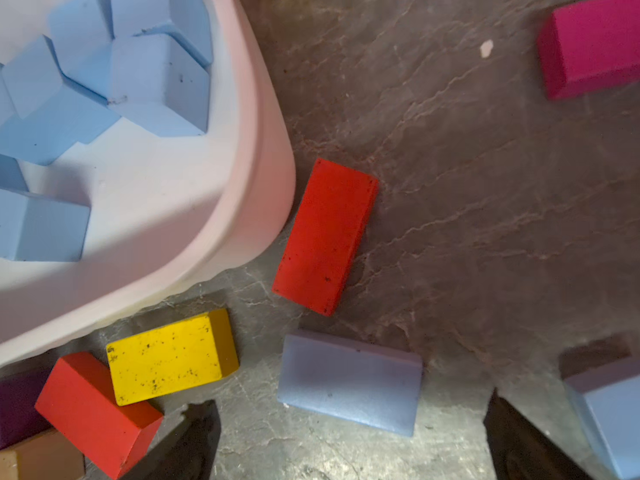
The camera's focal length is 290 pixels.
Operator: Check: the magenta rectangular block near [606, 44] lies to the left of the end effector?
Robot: nope
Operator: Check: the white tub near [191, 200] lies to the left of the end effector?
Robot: yep
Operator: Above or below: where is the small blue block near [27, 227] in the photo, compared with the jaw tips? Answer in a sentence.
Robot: The small blue block near [27, 227] appears above the jaw tips in the photo.
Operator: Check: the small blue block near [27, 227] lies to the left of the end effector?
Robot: yep
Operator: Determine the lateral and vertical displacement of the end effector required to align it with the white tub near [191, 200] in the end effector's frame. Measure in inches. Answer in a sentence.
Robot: It's 3.3 in to the left and 1.7 in up in the gripper's frame.
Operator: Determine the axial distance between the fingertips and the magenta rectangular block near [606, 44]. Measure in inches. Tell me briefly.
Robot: 2.8 in more.
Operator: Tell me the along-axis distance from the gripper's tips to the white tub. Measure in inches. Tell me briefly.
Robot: Estimated 3.4 in.
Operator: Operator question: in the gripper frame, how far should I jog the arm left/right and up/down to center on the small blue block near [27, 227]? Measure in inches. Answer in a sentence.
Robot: The gripper should go 6.1 in to the left and 1.4 in up.
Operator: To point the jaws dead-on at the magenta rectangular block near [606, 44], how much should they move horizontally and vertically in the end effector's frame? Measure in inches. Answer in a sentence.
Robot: It's 3.8 in to the right and 4.1 in up in the gripper's frame.
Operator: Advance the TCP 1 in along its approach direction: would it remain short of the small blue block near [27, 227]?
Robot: yep
